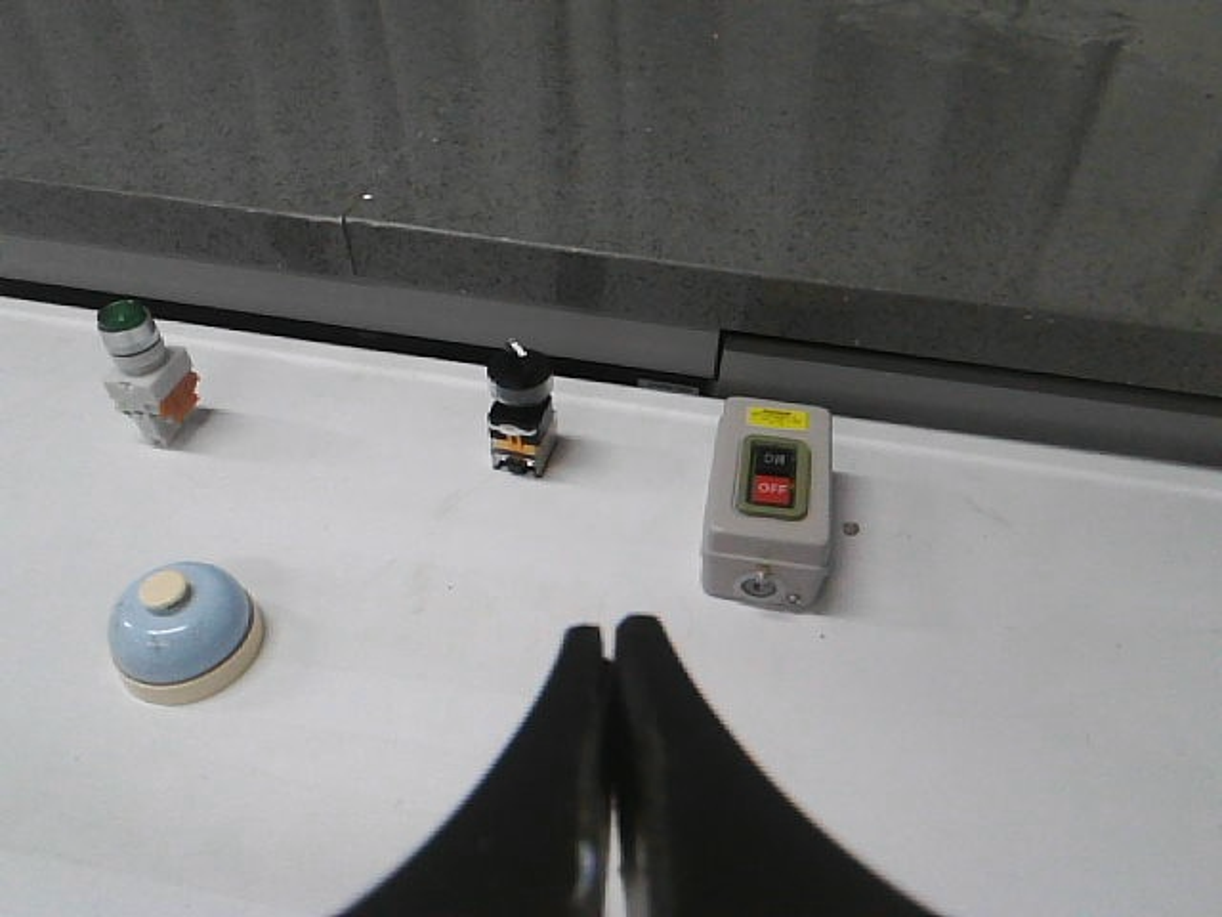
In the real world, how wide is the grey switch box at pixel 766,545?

Maybe 5.7 centimetres.

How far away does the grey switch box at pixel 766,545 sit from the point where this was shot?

Close to 43.1 centimetres.

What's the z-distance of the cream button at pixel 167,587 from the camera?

The depth is 40.7 centimetres.

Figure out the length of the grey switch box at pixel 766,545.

Estimated 10.7 centimetres.

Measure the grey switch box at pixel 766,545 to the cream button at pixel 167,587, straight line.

The distance is about 26.4 centimetres.

